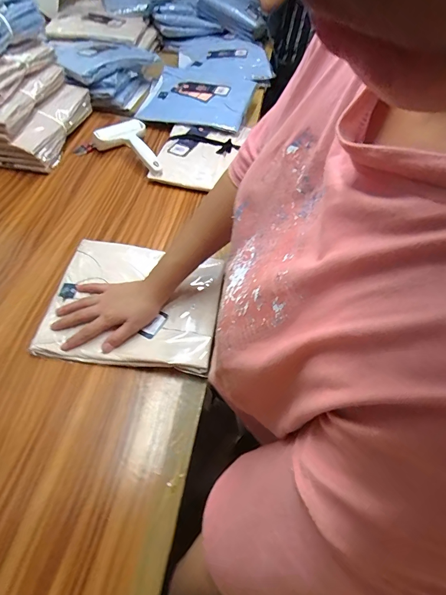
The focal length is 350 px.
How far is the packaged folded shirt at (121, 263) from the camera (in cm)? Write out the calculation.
Edge pixels: (51, 299), (215, 325)
Real size ≈ 26.3 cm
Size in the image = √((215 - 51)² + (325 - 299)²) = 166 px
Distance = focal length × real size / size in the image = 350 × 26.3 / 166 = 55.5 cm
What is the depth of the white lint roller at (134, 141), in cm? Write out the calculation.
Edge pixels: (91, 138), (162, 168)
Real size ≈ 16.7 cm
Size in the image = √((162 - 91)² + (168 - 138)²) = 77 px
Distance = focal length × real size / size in the image = 350 × 16.7 / 77 = 75.9 cm
